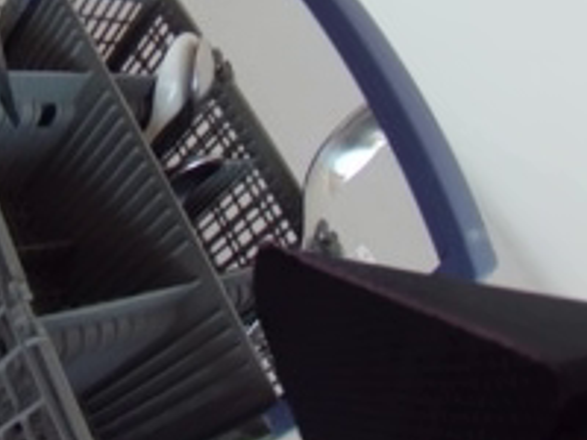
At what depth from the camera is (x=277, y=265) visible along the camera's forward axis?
105 millimetres

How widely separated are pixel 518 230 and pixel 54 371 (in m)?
0.663

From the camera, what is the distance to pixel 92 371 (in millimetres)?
243

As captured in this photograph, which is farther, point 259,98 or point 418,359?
point 259,98

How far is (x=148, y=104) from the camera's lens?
0.303 m

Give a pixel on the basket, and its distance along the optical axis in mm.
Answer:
[60,253], 273 mm

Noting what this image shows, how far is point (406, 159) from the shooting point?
0.179 metres

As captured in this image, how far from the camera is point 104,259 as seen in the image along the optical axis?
270mm

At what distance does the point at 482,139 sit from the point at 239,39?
31.2cm

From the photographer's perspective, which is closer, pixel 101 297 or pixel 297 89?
pixel 101 297

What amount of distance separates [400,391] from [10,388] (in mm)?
154

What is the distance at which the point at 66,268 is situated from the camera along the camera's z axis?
10.93 inches

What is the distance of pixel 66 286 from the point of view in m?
0.280

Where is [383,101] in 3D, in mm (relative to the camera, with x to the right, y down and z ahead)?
(25, -31, 180)

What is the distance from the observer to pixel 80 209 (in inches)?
10.84

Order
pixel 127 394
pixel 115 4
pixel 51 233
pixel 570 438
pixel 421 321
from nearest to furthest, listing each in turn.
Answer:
1. pixel 570 438
2. pixel 421 321
3. pixel 127 394
4. pixel 51 233
5. pixel 115 4

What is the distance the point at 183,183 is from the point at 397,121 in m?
0.131

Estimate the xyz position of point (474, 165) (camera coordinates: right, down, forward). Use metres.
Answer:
(0.211, -0.054, 0.756)
